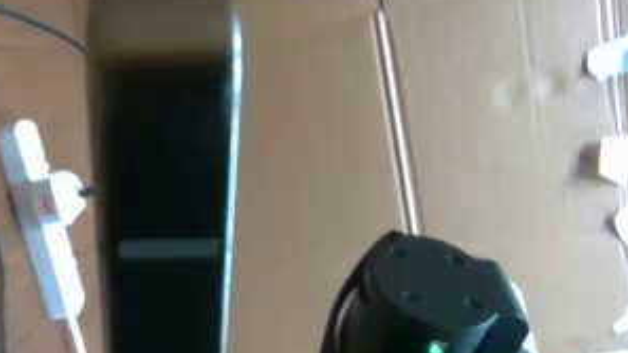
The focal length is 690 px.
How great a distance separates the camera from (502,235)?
3.662 ft

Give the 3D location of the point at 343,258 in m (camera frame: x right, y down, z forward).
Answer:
(0.042, 0.130, 1.107)

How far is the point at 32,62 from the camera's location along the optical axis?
0.779 meters

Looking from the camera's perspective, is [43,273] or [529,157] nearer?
[43,273]

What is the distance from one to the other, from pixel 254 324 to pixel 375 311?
2.787 feet

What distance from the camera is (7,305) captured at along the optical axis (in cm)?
58.0

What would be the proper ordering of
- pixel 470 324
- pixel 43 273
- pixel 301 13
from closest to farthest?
pixel 470 324, pixel 43 273, pixel 301 13

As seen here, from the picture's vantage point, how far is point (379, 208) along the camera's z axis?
1094 millimetres

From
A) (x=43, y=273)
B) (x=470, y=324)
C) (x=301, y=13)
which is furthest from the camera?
(x=301, y=13)

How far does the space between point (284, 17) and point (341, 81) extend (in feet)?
0.412

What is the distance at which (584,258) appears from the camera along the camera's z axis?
113.3 cm

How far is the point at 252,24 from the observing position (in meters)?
1.033

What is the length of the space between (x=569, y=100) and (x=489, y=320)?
2.789ft

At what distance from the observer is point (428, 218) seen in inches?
43.44

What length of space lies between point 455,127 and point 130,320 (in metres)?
1.050

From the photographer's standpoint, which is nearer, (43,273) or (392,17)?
(43,273)

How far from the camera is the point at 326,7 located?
3.395ft

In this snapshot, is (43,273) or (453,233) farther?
(453,233)

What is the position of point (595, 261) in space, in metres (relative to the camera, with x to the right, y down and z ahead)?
(0.415, 0.131, 1.134)

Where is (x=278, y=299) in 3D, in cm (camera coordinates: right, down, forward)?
(-6.1, 19.8, 111.4)

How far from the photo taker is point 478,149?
108.8cm

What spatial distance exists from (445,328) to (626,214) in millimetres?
924

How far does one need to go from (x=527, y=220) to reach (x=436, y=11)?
342mm
